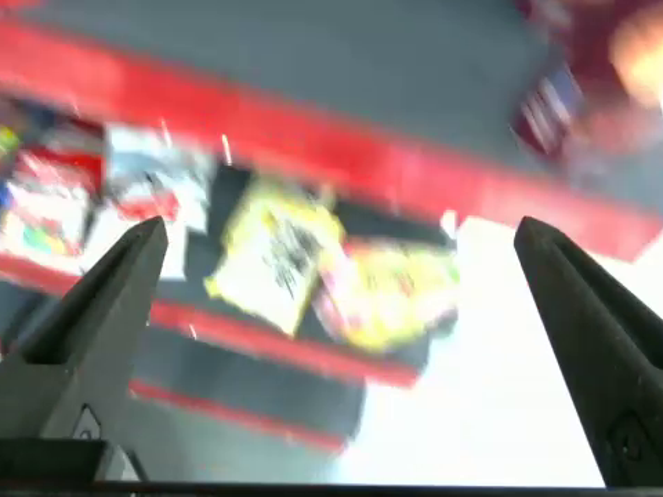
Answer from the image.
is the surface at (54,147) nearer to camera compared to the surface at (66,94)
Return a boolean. False
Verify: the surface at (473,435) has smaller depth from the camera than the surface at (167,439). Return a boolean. False
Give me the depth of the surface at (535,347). 1.33 m
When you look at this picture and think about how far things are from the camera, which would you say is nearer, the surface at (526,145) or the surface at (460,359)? The surface at (526,145)
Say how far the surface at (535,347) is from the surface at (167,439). 1.02 m
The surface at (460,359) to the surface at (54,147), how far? 1.08 m
